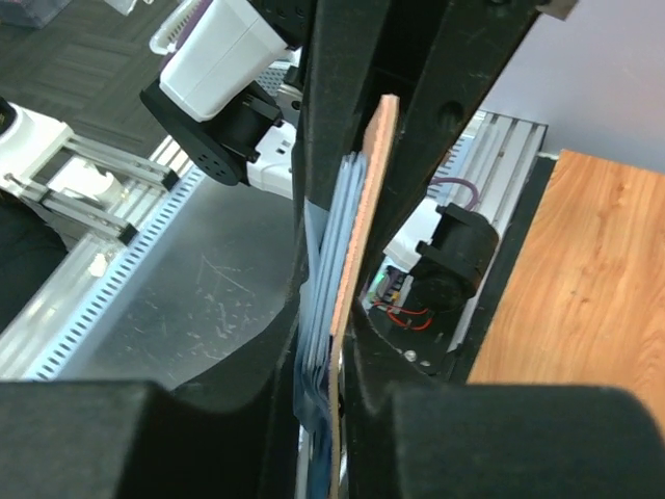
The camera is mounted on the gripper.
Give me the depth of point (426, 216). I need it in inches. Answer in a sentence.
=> In camera coordinates, point (426, 216) has a depth of 17.2 in.
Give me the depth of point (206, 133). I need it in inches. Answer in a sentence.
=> The scene depth at point (206, 133) is 16.6 in.
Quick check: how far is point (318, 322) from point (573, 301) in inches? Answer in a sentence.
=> Going straight from point (318, 322) to point (573, 301) covers 19.6 in.
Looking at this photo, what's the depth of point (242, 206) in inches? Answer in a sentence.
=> From the viewpoint of this photo, point (242, 206) is 26.9 in away.
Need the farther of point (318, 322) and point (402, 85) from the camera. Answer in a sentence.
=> Checking point (318, 322) against point (402, 85), the farther from the camera turns out to be point (402, 85).
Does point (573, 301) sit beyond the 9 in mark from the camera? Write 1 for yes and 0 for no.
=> 1
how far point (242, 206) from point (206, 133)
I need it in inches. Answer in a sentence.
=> Point (242, 206) and point (206, 133) sit about 10.5 in from each other.
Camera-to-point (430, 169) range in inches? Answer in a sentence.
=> In camera coordinates, point (430, 169) has a depth of 5.6 in.
